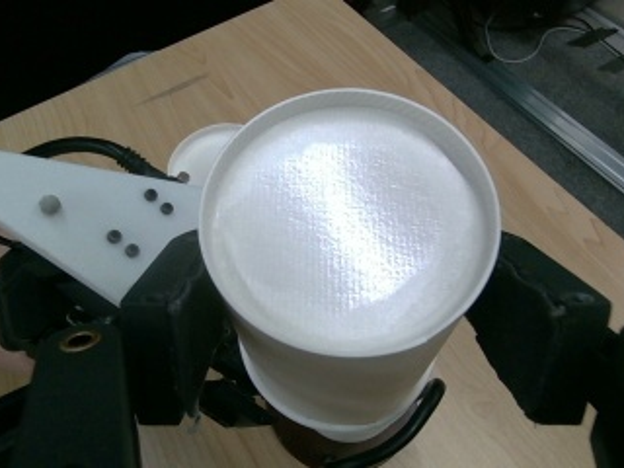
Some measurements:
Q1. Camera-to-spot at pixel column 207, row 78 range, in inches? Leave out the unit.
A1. 19.0

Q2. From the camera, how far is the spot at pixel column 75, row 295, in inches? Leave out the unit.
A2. 6.0

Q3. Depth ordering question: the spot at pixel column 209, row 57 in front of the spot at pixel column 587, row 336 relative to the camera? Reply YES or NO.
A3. NO

